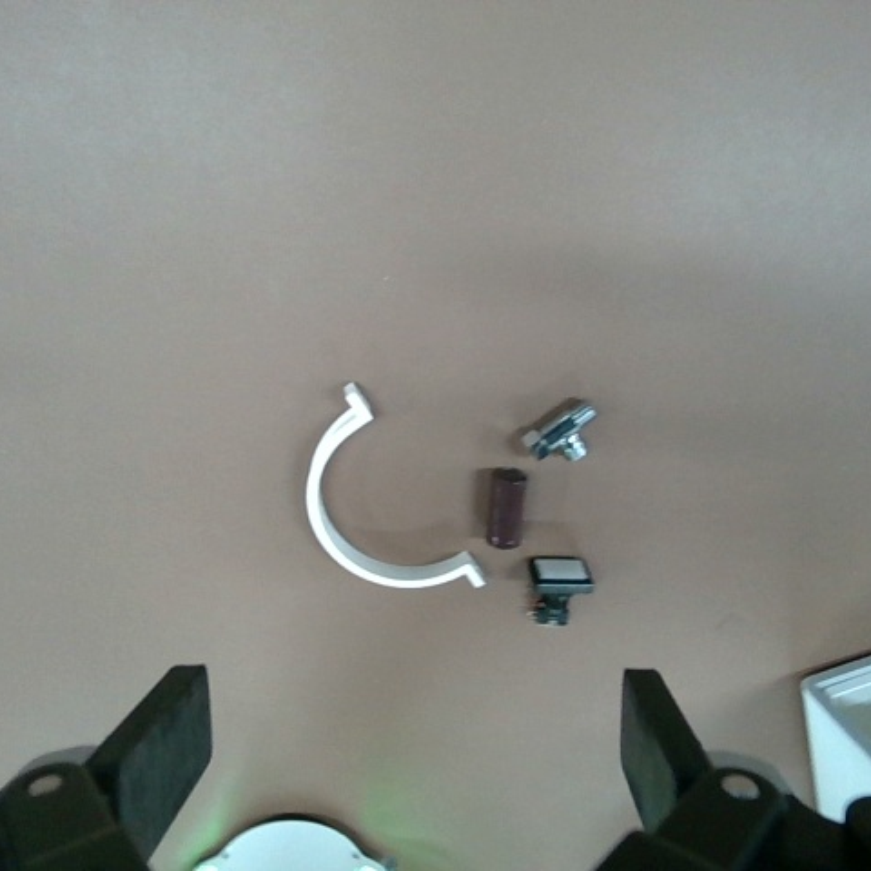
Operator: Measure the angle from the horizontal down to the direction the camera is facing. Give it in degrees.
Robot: 70°
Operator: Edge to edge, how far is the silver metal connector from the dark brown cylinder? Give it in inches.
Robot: 0.7 inches
